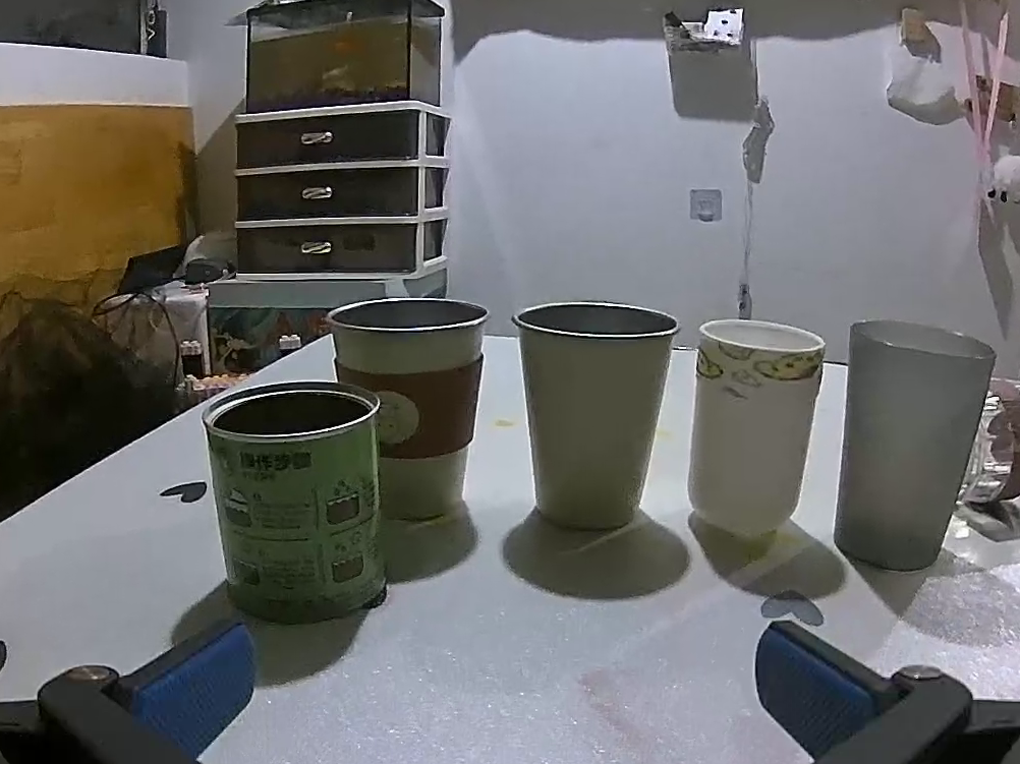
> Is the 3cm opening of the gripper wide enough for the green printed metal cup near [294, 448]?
No.
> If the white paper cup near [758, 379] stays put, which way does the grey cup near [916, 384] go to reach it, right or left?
Left.
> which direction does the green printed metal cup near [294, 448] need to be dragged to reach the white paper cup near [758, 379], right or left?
Right.
